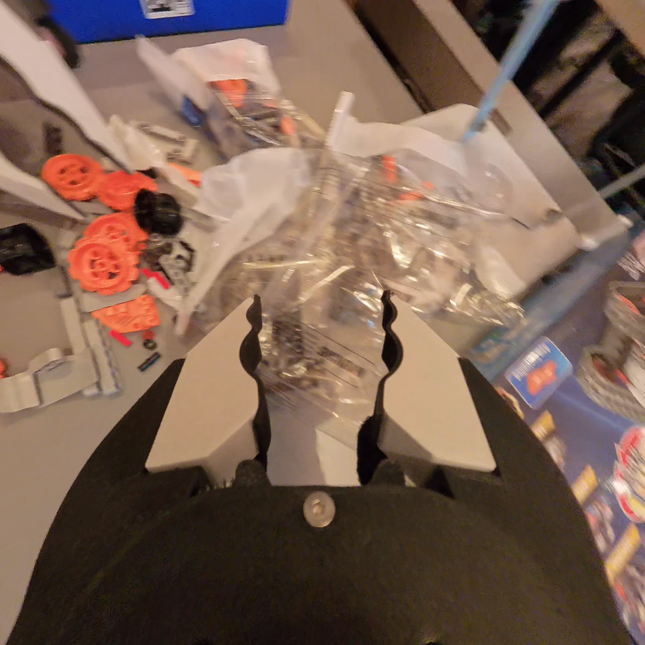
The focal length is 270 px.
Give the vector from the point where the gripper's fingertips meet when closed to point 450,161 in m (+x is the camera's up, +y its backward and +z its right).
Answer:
(0.129, -0.090, 0.114)

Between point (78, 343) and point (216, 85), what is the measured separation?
0.222 meters

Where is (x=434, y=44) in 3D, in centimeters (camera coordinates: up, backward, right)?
(37.7, -36.7, 15.2)

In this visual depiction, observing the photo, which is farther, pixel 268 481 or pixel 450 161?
pixel 450 161

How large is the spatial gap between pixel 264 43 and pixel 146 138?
0.609 feet

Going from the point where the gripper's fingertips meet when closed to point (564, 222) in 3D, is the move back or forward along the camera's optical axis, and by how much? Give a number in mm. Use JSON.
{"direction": "forward", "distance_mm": 169}

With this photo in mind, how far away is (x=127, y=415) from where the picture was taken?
71 mm

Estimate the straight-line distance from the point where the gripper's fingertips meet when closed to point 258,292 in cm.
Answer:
6.9

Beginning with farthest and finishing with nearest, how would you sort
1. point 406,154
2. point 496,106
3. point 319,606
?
1. point 496,106
2. point 406,154
3. point 319,606

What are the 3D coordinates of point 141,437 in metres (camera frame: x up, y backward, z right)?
(-0.028, -0.065, -0.044)

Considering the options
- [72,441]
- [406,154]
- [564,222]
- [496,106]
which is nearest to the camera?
[72,441]

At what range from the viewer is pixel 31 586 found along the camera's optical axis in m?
0.044

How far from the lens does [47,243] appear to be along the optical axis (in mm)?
198

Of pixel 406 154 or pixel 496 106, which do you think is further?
pixel 496 106

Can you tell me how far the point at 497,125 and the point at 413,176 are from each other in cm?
21.2

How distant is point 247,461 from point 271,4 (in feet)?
1.443

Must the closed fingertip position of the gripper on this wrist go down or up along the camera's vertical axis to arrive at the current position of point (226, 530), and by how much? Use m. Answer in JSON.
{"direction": "down", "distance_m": 0.051}

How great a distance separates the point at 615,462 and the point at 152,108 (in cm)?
46.5

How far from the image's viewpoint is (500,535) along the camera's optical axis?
0.153 feet

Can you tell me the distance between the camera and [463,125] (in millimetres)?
330

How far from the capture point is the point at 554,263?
30.2cm

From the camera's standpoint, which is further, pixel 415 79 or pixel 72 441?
pixel 415 79

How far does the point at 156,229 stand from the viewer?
0.684ft

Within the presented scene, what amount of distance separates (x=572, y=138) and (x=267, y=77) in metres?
2.263

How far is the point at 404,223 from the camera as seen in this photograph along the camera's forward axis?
0.233 metres

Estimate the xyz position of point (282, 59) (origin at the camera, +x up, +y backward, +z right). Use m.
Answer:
(0.292, -0.300, -0.044)

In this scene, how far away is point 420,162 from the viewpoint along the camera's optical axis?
240 millimetres
